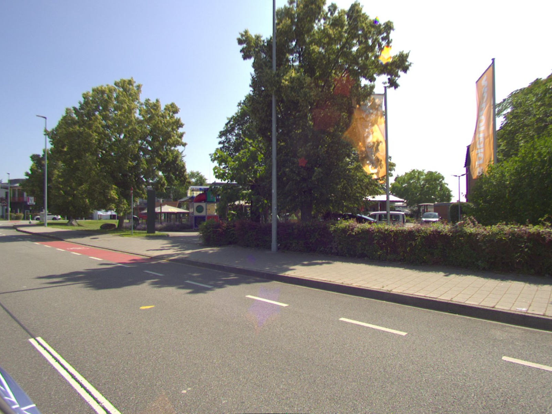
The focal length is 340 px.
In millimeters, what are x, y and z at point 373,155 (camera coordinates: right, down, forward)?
(3862, -1987, 13666)

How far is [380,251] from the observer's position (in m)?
9.44

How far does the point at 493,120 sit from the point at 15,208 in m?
90.1

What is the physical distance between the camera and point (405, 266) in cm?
859

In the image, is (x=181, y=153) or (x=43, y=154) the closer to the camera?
(x=181, y=153)

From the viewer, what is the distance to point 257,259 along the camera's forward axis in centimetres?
1013

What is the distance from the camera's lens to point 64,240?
63.2ft

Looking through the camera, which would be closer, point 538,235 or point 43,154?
point 538,235

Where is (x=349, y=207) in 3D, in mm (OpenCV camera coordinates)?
(2803, 28, 13116)

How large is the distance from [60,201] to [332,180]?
34.5 meters

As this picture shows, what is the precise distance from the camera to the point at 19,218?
228ft

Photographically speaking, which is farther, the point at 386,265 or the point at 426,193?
the point at 426,193

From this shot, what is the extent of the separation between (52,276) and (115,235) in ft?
45.4

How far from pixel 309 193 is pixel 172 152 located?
15.5m

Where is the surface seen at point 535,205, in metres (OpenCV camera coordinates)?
(6.35, -0.03, 8.48)

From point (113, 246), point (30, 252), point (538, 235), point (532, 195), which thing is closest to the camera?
point (538, 235)

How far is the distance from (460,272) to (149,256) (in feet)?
32.0

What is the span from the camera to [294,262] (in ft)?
31.6

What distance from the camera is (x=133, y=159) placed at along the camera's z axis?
24.6 meters

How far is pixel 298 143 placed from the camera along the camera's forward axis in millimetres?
12366

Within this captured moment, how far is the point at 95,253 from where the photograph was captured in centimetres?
1330

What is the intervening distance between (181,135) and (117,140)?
5.20 metres

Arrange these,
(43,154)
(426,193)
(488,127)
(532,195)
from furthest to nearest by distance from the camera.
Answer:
(426,193) > (43,154) > (488,127) > (532,195)
